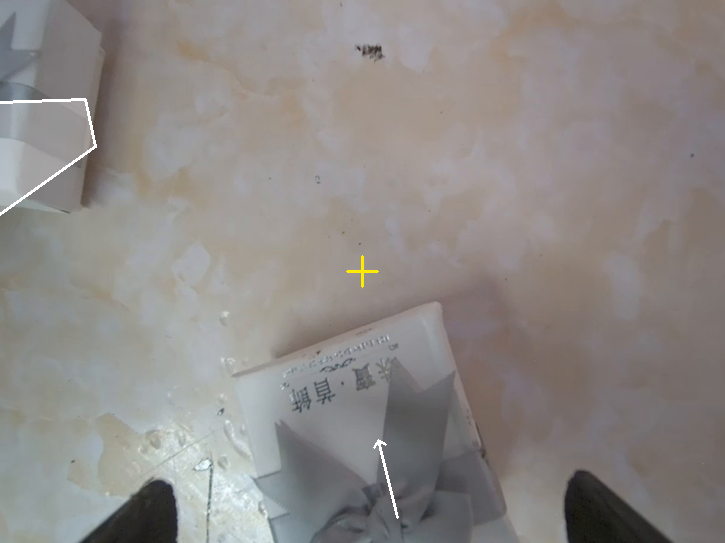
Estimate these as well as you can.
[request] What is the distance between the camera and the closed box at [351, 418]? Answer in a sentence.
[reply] The closed box at [351, 418] appears at a camera distance of 13.1 centimeters.
